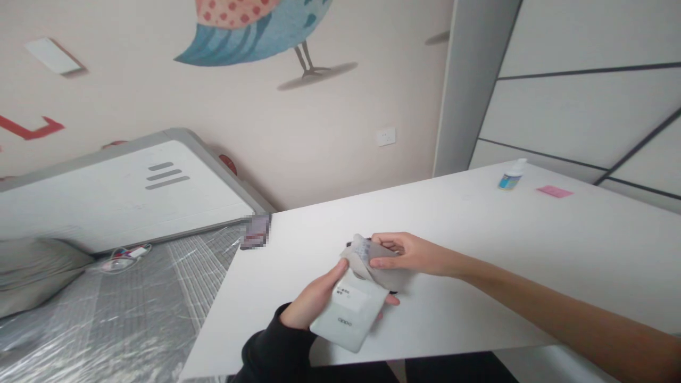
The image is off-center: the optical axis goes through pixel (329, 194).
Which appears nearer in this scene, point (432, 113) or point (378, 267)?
point (378, 267)

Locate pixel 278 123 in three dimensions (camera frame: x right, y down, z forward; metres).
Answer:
(-0.209, -0.386, 0.694)

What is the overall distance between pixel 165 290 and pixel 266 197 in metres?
0.627

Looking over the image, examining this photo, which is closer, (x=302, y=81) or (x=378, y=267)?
(x=378, y=267)

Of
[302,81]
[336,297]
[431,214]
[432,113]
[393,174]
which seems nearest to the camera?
[336,297]

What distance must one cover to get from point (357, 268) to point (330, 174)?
2.397 ft

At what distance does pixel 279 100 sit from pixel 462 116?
2.348 feet

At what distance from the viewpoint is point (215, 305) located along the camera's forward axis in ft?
1.211

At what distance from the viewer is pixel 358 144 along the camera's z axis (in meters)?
0.810

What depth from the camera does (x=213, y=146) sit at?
2.429ft

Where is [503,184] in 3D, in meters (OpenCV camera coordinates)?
(0.427, -0.031, 0.415)

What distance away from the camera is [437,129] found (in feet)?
2.601

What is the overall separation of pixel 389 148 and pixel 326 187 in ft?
1.394

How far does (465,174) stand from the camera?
458mm

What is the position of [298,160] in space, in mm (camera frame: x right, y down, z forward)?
(-155, -216, 822)

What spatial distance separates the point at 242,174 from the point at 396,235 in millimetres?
846

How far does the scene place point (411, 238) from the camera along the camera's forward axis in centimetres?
25.0

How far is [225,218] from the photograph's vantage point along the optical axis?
2.899 ft

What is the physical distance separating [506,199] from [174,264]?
1.273 m

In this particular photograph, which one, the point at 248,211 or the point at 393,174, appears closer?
the point at 248,211

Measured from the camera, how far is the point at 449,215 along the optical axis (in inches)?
16.36

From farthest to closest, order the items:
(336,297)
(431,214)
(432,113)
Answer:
(432,113)
(431,214)
(336,297)

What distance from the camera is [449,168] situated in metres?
0.876
